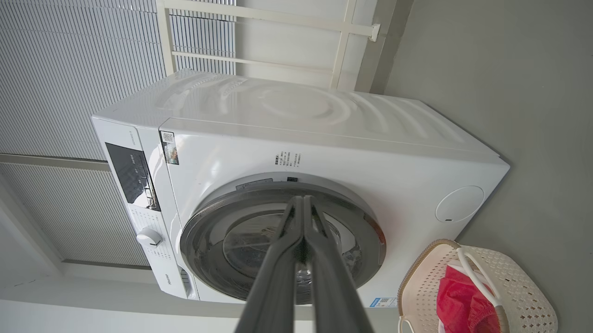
the clothes @ <458, 300>-the basket @ <523, 295> closer to camera = basket
distance camera to the door @ <213, 217> (mm) = 463
the spot at pixel <321, 153> depth (from camera) (mm) = 426
the pale slatted wall @ <69, 70> observed depth (mm) = 1127
the spot at pixel <326, 176> or the spot at pixel <239, 255> farther away = spot at pixel <239, 255>
deeper of the spot at pixel <64, 100> and the spot at pixel <411, 121> = spot at pixel <64, 100>
camera depth of the spot at pixel <466, 98> (mm) = 604
the spot at pixel <142, 61> depth value (mm) = 1153
